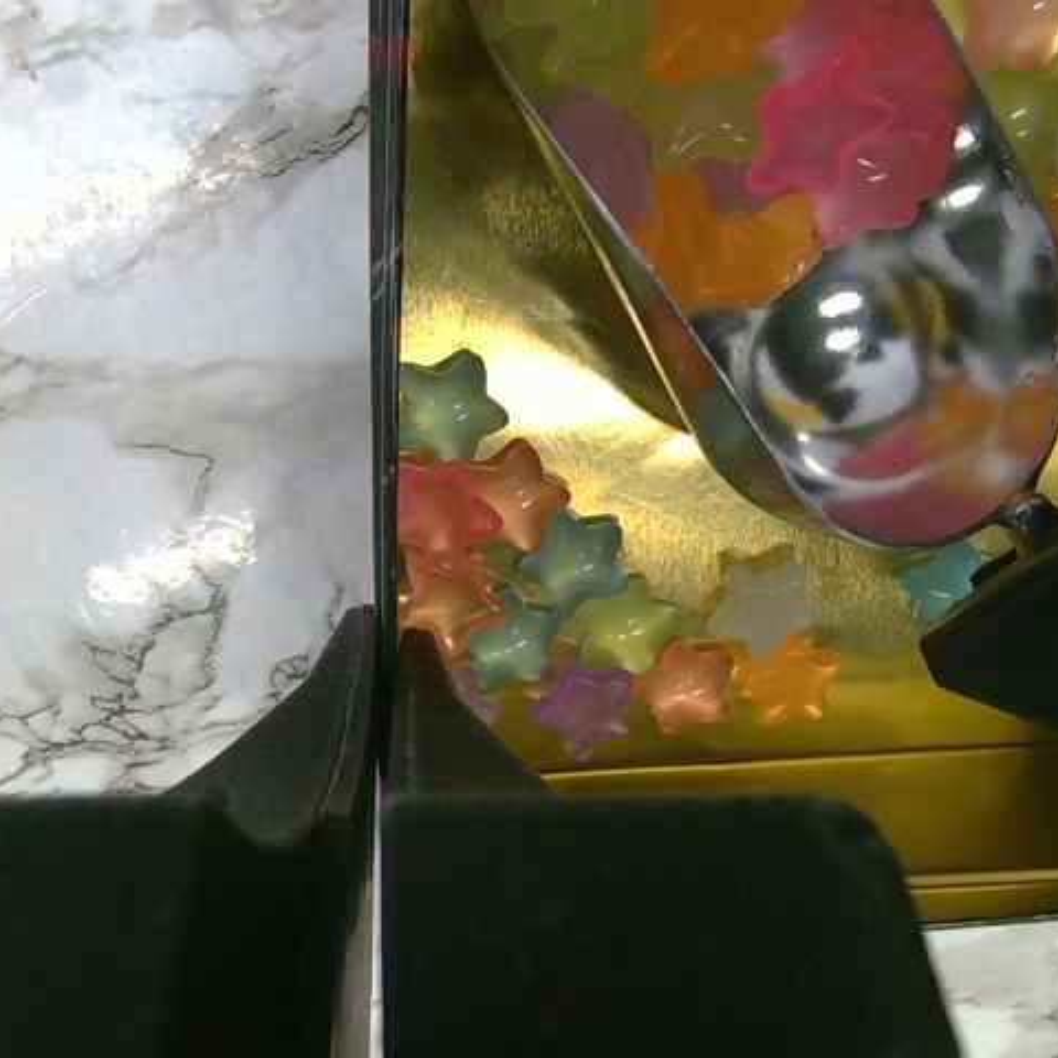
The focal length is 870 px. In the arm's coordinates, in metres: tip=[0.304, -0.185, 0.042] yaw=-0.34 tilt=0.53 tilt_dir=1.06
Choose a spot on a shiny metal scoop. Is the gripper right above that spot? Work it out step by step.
Shiny metal scoop: at (882, 406)
Spot straight below the gripper: (397, 602)
Gap right in the picture: about 0.078 m
Gap up in the picture: about 0.041 m
Picture right, in the arm's axes = (cos(yaw), sin(yaw)) = (cos(-0.34), sin(-0.34)) = (0.943, -0.333)
Picture up, in the arm's axes = (-sin(yaw), cos(yaw)) = (0.333, 0.943)
Move = gap right * picture right + gap up * picture up = 0.078 * (0.943, -0.333) + 0.041 * (0.333, 0.943) = (0.087, 0.013) m
Target = tip + move = (0.304, -0.185) + (0.087, 0.013) = (0.391, -0.172) m
Length of the move = sqrt(0.087^2 + 0.013^2) = 0.088 m
Lined up (within 0.02 m)? 0.088 >= 0.02, so no
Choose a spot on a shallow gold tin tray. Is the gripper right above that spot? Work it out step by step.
Shallow gold tin tray: at (1010, 821)
Spot straight below the gripper: (397, 602)
Gap right in the picture: about 0.123 m
Gap up in the picture: about -0.046 m
Picture right, in the arm's axes = (cos(yaw), sin(yaw)) = (cos(-0.34), sin(-0.34)) = (0.943, -0.333)
Picture up, in the arm's axes = (-sin(yaw), cos(yaw)) = (0.333, 0.943)
Move = gap right * picture right + gap up * picture up = 0.123 * (0.943, -0.333) + (-0.046) * (0.333, 0.943) = (0.101, -0.084) m
Target = tip + move = (0.304, -0.185) + (0.101, -0.084) = (0.405, -0.269) m
Length of the move = sqrt(0.101^2 + (-0.084)^2) = 0.131 m
Lined up (within 0.02 m)? 0.131 >= 0.02, so no
